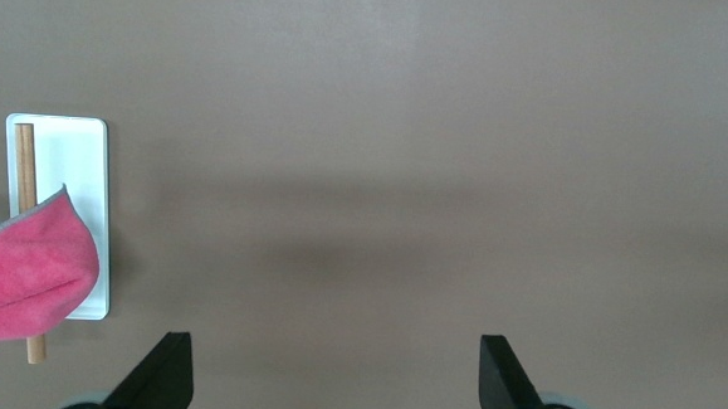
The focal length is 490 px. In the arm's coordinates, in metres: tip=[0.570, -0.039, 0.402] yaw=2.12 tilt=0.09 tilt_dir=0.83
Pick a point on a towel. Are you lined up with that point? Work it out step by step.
Towel: at (32, 267)
Spot straight below the gripper: (351, 151)
Gap right in the picture ≈ -0.293 m
Gap up in the picture ≈ -0.079 m
Picture right, in the arm's axes = (cos(yaw), sin(yaw)) = (cos(2.12), sin(2.12)) = (-0.522, 0.853)
Picture up, in the arm's axes = (-sin(yaw), cos(yaw)) = (-0.853, -0.522)
Move = gap right * picture right + gap up * picture up = -0.293 * (-0.522, 0.853) + (-0.079) * (-0.853, -0.522) = (0.220, -0.209) m
New position = tip + move = (0.570, -0.039) + (0.220, -0.209) = (0.790, -0.248) m
Length of the move = sqrt(0.220^2 + (-0.209)^2) = 0.303 m
Lined up (within 0.02 m)? 0.303 >= 0.02, so no
